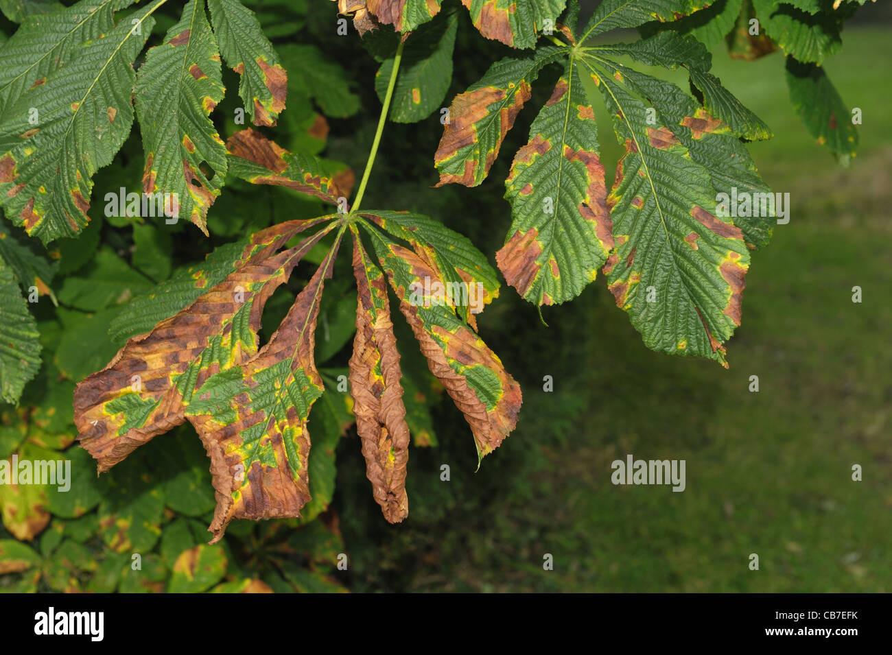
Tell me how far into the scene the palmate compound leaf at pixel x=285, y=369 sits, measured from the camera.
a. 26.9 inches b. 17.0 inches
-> a.
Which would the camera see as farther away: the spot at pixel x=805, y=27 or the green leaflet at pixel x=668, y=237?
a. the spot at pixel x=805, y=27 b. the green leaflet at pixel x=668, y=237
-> a.
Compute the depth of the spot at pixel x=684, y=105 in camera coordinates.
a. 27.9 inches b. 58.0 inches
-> a.
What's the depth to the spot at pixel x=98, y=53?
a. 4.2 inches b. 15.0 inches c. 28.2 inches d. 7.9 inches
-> c.
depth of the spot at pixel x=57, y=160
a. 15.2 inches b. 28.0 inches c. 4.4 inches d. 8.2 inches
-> b.
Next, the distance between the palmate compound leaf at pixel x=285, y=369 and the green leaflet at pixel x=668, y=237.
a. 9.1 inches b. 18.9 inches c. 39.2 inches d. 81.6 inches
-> a.
